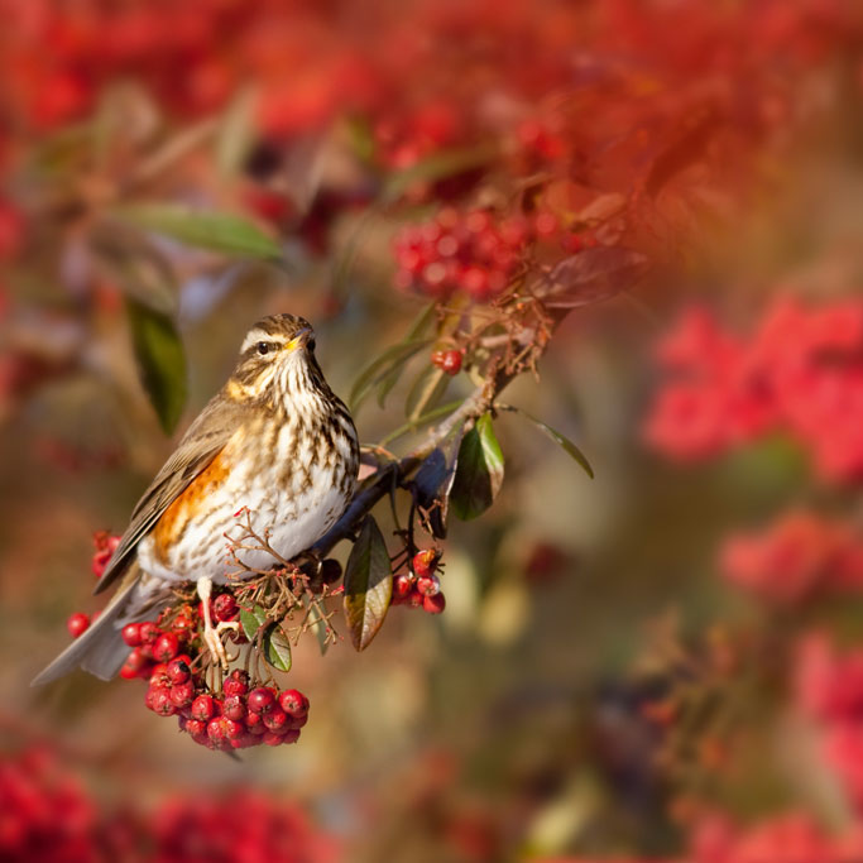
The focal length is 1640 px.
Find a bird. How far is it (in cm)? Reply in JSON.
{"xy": [231, 490], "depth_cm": 66.1}
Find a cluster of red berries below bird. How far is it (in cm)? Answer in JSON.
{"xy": [191, 686], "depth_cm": 57.6}
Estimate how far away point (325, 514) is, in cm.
60.0
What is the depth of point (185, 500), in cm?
66.9
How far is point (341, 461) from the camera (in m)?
0.62
